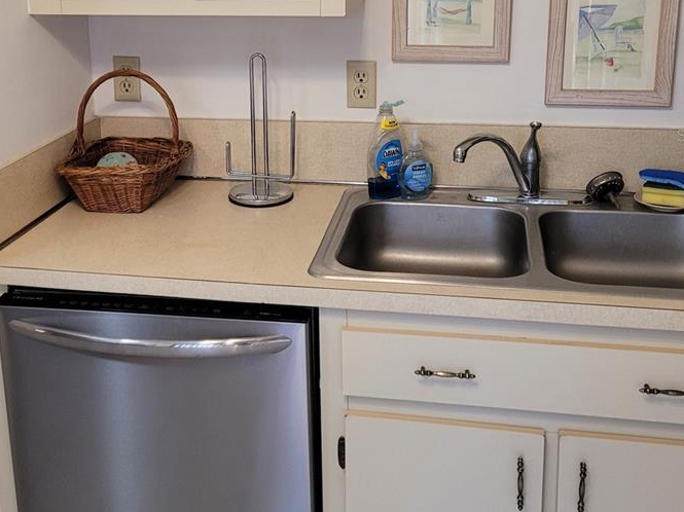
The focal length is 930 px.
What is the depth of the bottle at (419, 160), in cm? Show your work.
Endpoints: (415, 130), (415, 198)
Real size ≈ 15.2 cm
Size in pixels = 198 - 130 = 68 px
Distance from the camera = focal length × real size / size in pixels = 930 × 15.2 / 68 = 207.9 cm
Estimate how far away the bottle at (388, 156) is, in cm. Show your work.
Endpoints: (388, 102), (384, 199)
Real size ≈ 21.8 cm
Size in pixels = √((388 - 384)² + (199 - 102)²) = 97 px
Distance from the camera = focal length × real size / size in pixels = 930 × 21.8 / 97 = 209.0 cm
